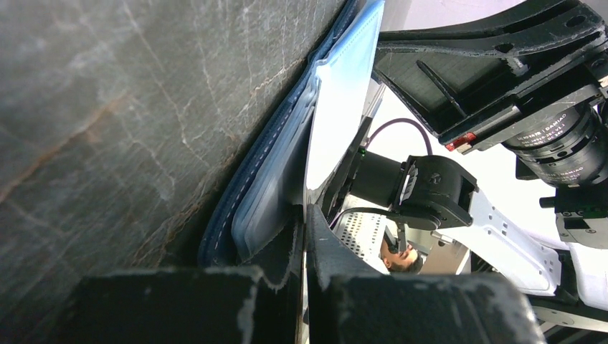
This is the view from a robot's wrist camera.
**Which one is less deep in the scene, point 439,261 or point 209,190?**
Point 209,190.

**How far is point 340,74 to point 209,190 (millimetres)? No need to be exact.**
92mm.

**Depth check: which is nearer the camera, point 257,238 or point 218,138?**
Point 218,138.

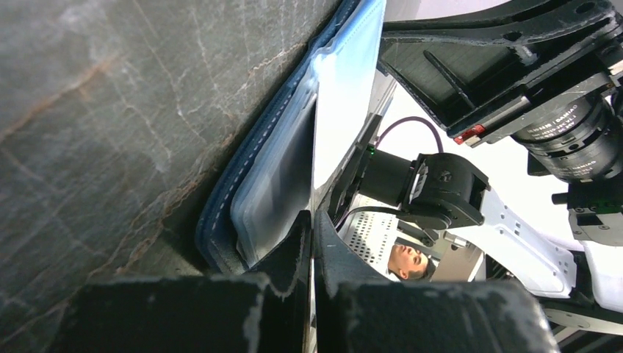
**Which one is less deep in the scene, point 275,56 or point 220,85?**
Point 220,85.

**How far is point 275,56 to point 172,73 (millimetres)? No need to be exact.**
45mm.

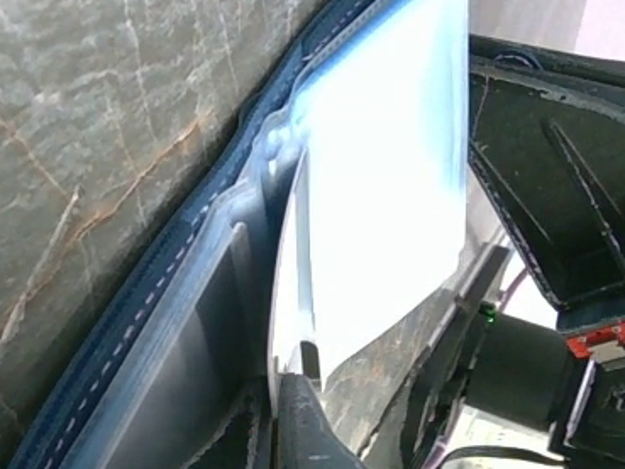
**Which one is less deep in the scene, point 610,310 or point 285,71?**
Point 285,71.

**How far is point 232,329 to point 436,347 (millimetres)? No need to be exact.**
283mm.

